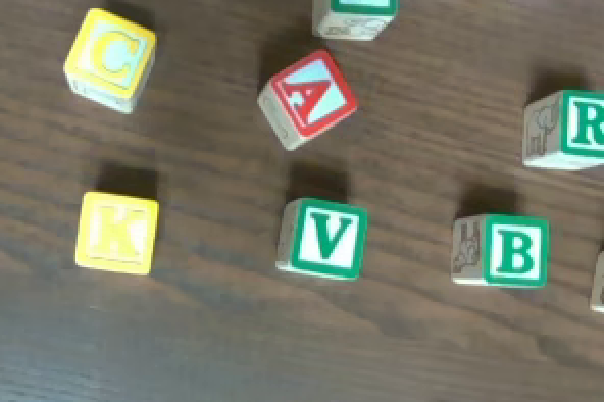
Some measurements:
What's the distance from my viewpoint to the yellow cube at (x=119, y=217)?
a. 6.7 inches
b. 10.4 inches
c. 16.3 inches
b
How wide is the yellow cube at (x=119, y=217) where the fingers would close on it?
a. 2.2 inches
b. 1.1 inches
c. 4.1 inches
b
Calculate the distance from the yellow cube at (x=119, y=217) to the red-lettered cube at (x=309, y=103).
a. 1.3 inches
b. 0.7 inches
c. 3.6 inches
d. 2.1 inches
c
